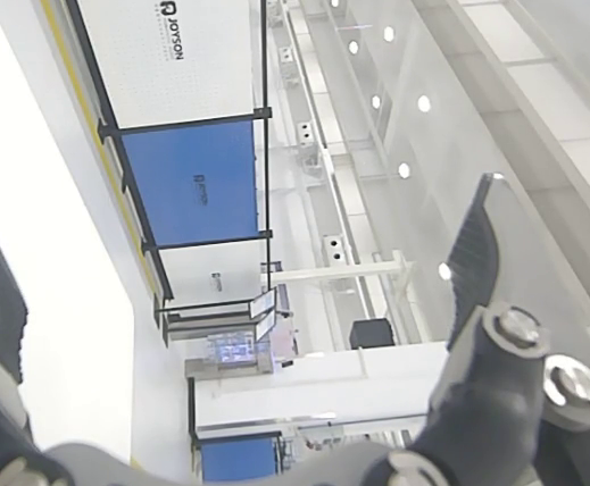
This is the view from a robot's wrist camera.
estimated depth of the point at 341,261: 5.7 metres
the point at 224,136 observed depth: 2.5 metres
distance the point at 0,201 to the point at 407,110: 5.3 metres
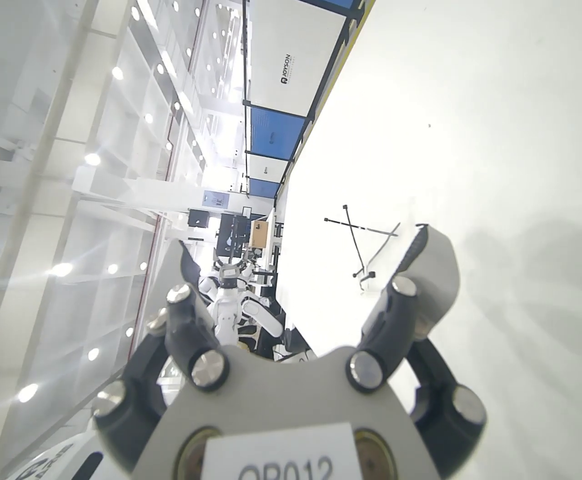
estimated depth of the point at 209,209: 5.5 metres
the point at 378,103 observed depth: 0.3 metres
distance the point at 333,70 to the point at 378,103: 2.9 metres
